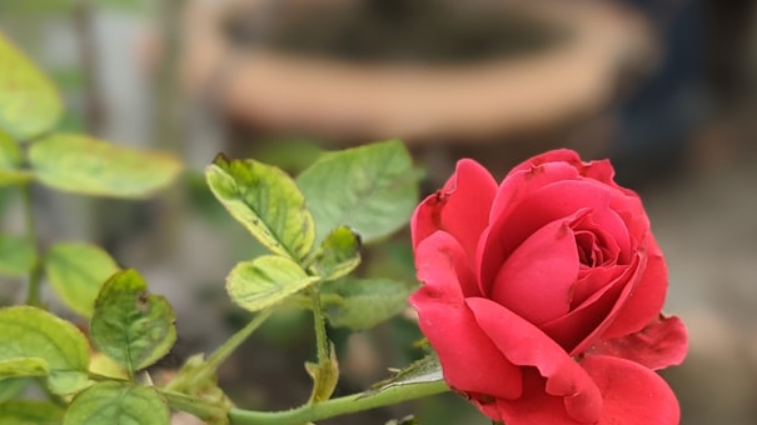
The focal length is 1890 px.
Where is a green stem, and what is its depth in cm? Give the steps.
Location: (337, 406)
Edge pixels: (232, 424), (447, 386)
Span in the image = sqrt((447 - 232)**2 + (424 - 386)**2) = 218 px
Physical span ~ 5.0 cm
Distance = focal length * physical span / span in the image = 1890 * 5.0 / 218 = 43.3 cm
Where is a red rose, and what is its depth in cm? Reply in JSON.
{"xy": [552, 310], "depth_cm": 42.8}
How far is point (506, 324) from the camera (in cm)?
42.5
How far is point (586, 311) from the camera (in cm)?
42.9
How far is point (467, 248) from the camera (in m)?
0.433
